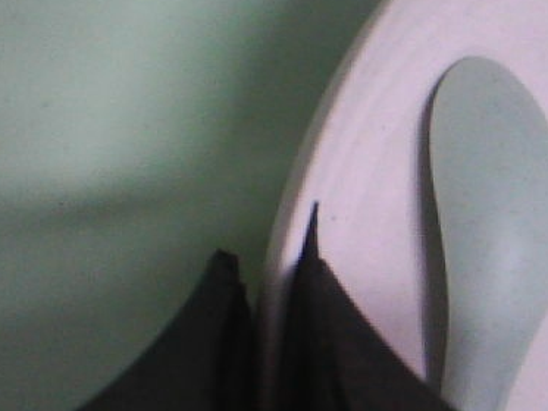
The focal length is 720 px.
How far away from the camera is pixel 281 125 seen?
0.579ft

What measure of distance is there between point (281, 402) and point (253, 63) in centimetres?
8.9

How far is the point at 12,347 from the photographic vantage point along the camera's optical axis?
5.39 inches

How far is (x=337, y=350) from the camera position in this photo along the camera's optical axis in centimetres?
9.1

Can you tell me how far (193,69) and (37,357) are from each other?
6.9cm

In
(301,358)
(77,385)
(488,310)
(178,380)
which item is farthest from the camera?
(488,310)

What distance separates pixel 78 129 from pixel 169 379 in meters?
0.08

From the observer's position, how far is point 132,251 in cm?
15.2

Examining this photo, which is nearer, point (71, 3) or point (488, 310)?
point (71, 3)

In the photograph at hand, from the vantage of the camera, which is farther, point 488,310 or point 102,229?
point 488,310

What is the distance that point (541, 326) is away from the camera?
194 mm

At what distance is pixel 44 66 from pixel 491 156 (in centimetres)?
10.5

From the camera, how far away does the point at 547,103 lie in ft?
0.63

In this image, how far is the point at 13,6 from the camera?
0.14 meters

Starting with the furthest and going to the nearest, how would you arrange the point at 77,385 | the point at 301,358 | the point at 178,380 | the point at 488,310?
the point at 488,310 > the point at 77,385 > the point at 301,358 > the point at 178,380

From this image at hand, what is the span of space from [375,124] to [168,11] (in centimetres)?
5.3

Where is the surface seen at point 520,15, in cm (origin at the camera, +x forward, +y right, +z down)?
(17.9, 6.2, -4.8)

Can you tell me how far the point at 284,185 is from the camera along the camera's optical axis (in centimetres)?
17.5

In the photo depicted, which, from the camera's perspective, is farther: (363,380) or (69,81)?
(69,81)

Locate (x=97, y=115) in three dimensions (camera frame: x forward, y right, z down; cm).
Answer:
(14.9, -3.7, -1.9)

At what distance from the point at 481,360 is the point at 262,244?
0.196 feet

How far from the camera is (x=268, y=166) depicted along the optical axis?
0.17 m

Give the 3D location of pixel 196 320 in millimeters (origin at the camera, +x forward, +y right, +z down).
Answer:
(99, -11, 16)
